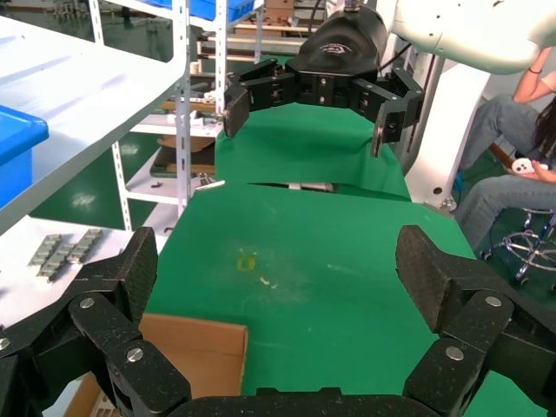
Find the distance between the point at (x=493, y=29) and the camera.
approx. 523 millimetres

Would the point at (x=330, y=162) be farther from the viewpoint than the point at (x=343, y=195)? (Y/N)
Y

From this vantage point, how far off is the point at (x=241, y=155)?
approx. 1362 millimetres

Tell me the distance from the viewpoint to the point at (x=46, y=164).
approx. 375 millimetres

